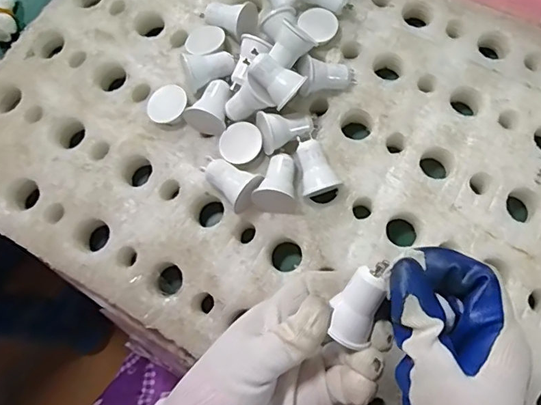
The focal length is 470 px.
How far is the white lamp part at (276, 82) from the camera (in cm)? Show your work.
Edges: (253, 60), (294, 97)
Actual size: about 4.3 cm
Size in pixels = sqrt((294 - 253)^2 + (97 - 60)^2) = 55 px
Depth = focal length * actual size / size in pixels = 470 * 4.3 / 55 = 36.7 cm
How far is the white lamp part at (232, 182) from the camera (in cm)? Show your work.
Edges: (203, 169), (253, 191)
Actual size: about 4.3 cm
Size in pixels = sqrt((253 - 203)^2 + (191 - 169)^2) = 55 px
Depth = focal length * actual size / size in pixels = 470 * 4.3 / 55 = 36.7 cm
